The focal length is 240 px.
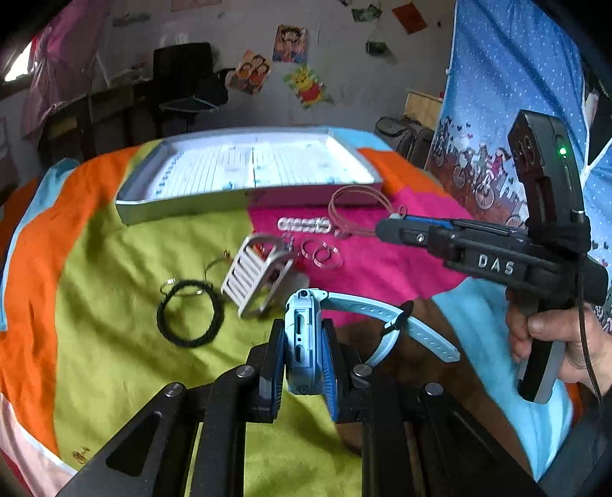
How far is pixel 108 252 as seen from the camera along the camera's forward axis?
0.624 feet

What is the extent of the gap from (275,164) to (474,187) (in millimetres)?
875

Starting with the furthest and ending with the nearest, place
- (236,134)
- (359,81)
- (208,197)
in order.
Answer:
(359,81), (236,134), (208,197)

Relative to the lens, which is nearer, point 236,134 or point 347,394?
point 347,394

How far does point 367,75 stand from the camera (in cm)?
156.2

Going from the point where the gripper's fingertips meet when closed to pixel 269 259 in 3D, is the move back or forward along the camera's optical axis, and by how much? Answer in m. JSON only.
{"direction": "forward", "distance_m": 0.020}

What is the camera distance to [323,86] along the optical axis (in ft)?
5.270

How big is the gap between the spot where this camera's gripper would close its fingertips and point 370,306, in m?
0.041

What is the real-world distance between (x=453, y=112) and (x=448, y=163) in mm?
259

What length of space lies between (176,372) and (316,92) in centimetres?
220.1

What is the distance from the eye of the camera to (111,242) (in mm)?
203

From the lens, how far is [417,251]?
263 millimetres

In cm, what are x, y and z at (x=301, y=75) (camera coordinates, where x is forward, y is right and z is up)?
(150.1, -1.2, 161.2)

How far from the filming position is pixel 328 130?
435 mm

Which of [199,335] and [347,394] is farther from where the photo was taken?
[199,335]

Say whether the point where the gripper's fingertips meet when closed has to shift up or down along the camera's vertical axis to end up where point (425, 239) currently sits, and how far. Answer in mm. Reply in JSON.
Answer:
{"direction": "up", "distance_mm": 52}

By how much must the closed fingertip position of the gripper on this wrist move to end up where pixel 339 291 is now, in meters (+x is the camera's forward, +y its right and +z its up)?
(0.079, 0.034, 0.012)

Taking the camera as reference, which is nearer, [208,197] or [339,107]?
[208,197]

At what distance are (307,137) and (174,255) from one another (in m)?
0.371

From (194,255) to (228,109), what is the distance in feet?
6.493

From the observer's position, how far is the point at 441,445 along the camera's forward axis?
1.60 inches

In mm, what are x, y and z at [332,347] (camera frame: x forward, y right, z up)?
(91, 12, -33)

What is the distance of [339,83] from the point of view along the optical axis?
1606mm

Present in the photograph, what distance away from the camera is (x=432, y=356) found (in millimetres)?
168

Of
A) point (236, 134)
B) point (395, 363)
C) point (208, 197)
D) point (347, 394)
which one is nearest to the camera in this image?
point (347, 394)

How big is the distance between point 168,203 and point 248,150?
0.223 meters

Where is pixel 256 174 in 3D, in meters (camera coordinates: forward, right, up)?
(0.326, -0.068, 0.136)
